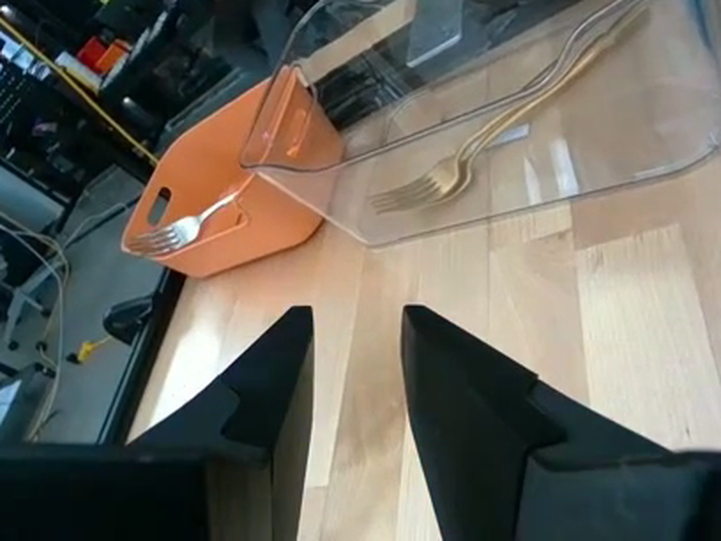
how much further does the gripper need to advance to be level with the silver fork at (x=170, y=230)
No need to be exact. around 40 cm
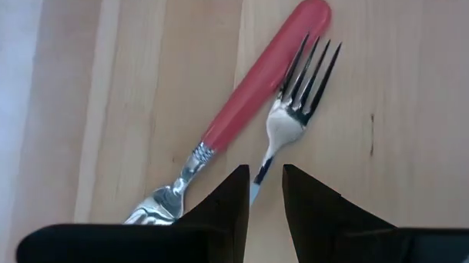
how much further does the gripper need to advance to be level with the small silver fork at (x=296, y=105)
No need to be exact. around 3 cm
